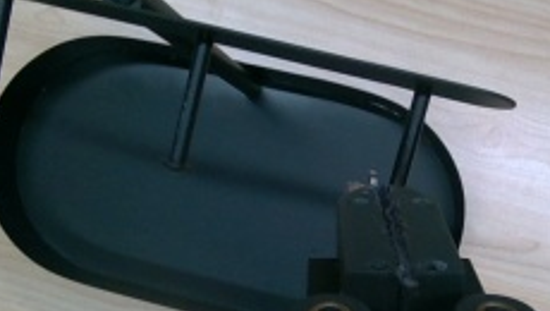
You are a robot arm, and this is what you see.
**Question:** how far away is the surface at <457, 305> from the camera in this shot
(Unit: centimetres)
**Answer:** 7.3 centimetres

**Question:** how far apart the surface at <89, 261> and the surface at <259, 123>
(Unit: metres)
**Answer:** 0.145 metres

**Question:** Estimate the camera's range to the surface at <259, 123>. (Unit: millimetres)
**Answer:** 344 millimetres

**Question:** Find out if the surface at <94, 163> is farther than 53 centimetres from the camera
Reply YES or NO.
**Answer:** NO

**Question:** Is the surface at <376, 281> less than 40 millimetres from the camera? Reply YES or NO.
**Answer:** NO

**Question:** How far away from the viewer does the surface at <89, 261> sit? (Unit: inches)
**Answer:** 14.0 inches

